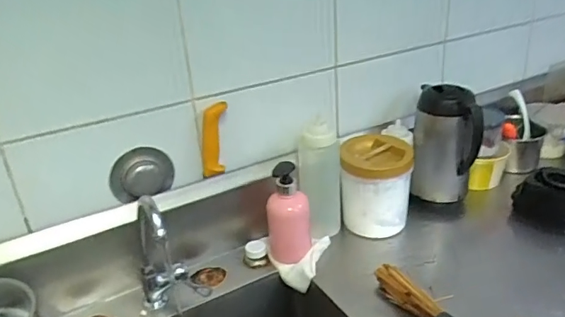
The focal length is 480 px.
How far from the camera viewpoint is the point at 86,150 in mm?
784

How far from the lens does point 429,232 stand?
1.016 metres

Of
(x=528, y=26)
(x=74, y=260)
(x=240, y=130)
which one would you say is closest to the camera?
(x=74, y=260)

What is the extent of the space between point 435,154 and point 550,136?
39.7 cm

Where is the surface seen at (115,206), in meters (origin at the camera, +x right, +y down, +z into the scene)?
(-0.292, 0.085, 0.837)

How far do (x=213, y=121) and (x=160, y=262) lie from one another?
0.838 feet

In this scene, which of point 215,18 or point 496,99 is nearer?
point 215,18

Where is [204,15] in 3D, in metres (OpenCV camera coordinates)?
(-0.134, -0.245, 0.819)

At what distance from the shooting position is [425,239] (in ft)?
3.314

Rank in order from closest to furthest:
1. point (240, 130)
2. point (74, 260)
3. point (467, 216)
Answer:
point (74, 260), point (240, 130), point (467, 216)

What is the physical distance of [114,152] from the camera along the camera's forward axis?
797mm

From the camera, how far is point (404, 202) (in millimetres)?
919

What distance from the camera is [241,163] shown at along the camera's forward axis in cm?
100.6

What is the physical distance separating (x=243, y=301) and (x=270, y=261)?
9.2 cm

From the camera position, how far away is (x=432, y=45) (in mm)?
1102

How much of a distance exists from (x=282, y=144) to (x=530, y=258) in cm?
55.7

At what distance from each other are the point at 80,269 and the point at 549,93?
1.235m

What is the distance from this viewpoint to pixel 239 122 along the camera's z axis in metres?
0.902

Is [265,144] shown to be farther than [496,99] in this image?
No

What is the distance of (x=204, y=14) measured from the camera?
811mm

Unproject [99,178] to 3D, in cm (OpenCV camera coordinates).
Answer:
(-31.2, 3.4, 81.3)

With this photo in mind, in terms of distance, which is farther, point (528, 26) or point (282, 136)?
point (528, 26)

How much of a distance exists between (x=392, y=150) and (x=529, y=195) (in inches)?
12.28
